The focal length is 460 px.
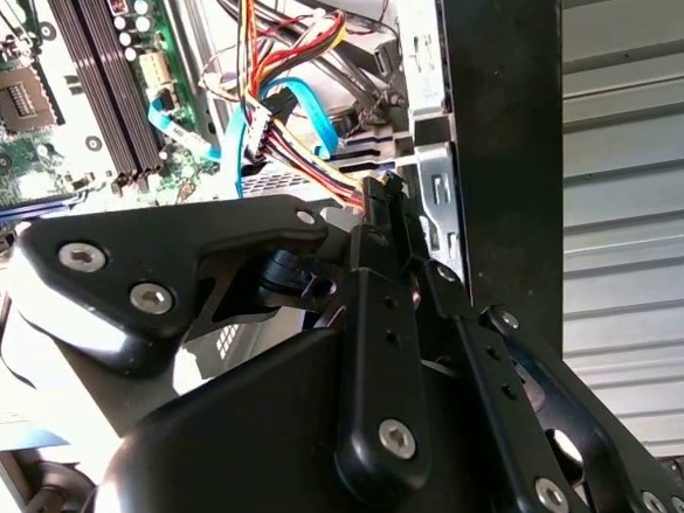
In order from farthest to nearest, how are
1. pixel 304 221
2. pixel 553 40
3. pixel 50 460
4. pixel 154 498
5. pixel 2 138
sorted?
1. pixel 50 460
2. pixel 2 138
3. pixel 553 40
4. pixel 304 221
5. pixel 154 498

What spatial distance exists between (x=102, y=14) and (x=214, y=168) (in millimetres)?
117

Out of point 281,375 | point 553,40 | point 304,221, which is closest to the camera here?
point 281,375

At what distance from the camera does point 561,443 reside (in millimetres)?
104

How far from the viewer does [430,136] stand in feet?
0.532

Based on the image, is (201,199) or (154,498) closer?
(154,498)

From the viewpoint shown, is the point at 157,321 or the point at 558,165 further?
the point at 558,165

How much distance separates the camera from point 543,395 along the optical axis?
109 millimetres

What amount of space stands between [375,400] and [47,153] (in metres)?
0.361

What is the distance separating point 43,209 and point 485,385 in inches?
14.77

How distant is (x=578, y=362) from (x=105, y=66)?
44.2cm

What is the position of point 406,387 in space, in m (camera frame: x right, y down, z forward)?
(0.011, 0.022, 0.077)

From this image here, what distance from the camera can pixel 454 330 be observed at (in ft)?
0.343

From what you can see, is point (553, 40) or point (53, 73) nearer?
point (553, 40)

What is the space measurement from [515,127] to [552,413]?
92 millimetres

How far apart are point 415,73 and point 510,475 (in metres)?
0.126

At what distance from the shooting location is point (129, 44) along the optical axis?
0.960 feet

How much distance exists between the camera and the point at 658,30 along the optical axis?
0.947ft

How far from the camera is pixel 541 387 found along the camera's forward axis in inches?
4.29

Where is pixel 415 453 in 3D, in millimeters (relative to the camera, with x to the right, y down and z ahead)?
(11, 28, 66)

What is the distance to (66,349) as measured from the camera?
0.069m

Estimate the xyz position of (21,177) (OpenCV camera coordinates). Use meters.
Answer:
(-0.244, -0.061, 0.350)

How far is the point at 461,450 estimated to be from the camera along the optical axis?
0.079m
